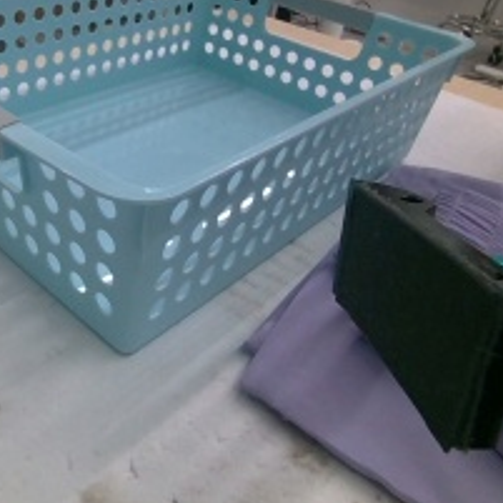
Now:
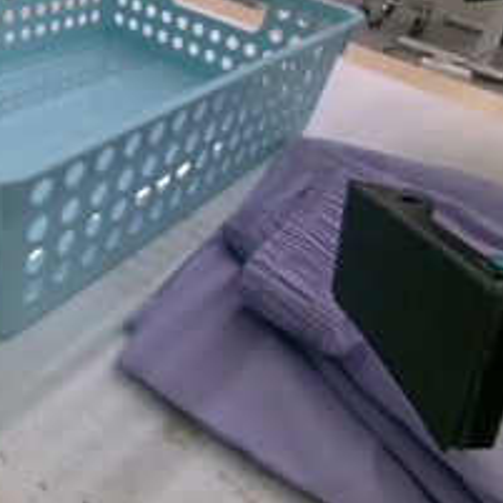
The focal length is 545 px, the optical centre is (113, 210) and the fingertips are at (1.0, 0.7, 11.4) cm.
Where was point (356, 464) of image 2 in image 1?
out of view
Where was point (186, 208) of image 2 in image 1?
[293, 234]
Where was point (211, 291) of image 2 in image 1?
[328, 317]
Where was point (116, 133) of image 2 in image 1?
[249, 157]
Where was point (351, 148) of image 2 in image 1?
[459, 177]
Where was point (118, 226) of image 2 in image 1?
[235, 248]
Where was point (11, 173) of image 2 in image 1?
[158, 192]
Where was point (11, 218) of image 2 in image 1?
[152, 237]
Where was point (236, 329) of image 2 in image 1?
[357, 356]
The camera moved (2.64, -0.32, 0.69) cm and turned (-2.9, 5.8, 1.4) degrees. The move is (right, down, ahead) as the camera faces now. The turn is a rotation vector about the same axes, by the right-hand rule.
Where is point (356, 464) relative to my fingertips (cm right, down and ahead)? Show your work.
Match in image 1: out of view, so can't triangulate
Depth ≈ 18.0 cm
Right of the camera = (x - centre x) × depth / focal length = (356 - 113) × 18.0 / 545 = 8.0 cm
Down from the camera = (y - centre y) × depth / focal length = (464 - 210) × 18.0 / 545 = 8.4 cm
From the fingertips = (right, down, depth) - fingertips = (8.0, 8.4, 18.0) - (1.0, 0.7, 11.4) = (7.0, 7.7, 6.6) cm
Is that point where the fingertips would close? no
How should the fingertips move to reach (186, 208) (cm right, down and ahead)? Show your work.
Match in image 1: (293, 234)
Lens distortion: small
With the camera's turn undone = (293, 234) rotated by (2.9, -5.8, -1.4) degrees = (234, 202)
Disparity in x = 234 - 186 = 48 px
Pixels from centre = 234 - 113 = 121 px
Depth = (focal length × move right - pixels from centre × move ahead) / disparity = (545 × 2.64 - 121 × 0.69) / 48 = (1438.8 - 83.49) / 48 = 1355.31 / 48 = 28.2 cm
Right of the camera = (x - centre x) × depth / focal length = (186 - 113) × 28.2 / 545 = 3.8 cm
Down from the camera = (y - centre y) × depth / focal length = (208 - 210) × 28.2 / 545 = -0.1 cm
From the fingertips = (right, down, depth) - fingertips = (3.8, -0.1, 28.2) - (1.0, 0.7, 11.4) = (2.8, -0.8, 16.8) cm
Is that point where the fingertips would close? no
